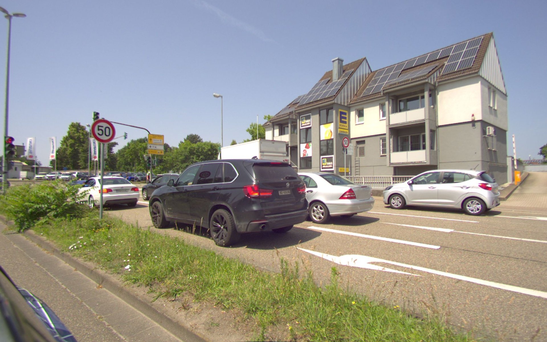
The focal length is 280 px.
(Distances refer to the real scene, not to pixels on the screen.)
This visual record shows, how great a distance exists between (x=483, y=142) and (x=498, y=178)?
14020 mm

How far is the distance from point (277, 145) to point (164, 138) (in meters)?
21.0

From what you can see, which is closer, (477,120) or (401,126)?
(477,120)

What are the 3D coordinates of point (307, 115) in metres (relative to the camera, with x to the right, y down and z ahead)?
(3.89, -5.39, 29.12)

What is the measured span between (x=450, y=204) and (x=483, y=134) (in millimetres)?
14166

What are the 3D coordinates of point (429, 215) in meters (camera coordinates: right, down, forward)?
(5.14, 1.42, 9.13)

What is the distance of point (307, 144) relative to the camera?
2920cm

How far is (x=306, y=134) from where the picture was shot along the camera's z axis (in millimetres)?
30753

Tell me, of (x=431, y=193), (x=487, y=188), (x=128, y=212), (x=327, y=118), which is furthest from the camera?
(x=327, y=118)

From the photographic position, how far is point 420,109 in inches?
847

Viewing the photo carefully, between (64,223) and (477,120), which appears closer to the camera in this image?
(64,223)

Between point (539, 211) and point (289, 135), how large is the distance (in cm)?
2435

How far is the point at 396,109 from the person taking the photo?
79.5ft

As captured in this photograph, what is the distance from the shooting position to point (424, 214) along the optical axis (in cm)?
948

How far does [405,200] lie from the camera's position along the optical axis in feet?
34.5

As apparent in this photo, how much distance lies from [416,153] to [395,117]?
3.38 meters

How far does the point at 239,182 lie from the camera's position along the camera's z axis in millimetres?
5346

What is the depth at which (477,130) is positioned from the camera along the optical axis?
1983 cm

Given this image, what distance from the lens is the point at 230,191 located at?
528 cm

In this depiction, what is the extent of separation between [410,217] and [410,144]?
55.7ft

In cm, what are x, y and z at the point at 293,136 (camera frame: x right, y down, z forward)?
(281, -377, 3284)

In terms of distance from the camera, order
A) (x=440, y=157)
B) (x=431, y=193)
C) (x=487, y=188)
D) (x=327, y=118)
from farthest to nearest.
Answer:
(x=327, y=118) → (x=440, y=157) → (x=431, y=193) → (x=487, y=188)

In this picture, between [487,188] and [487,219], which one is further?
[487,188]
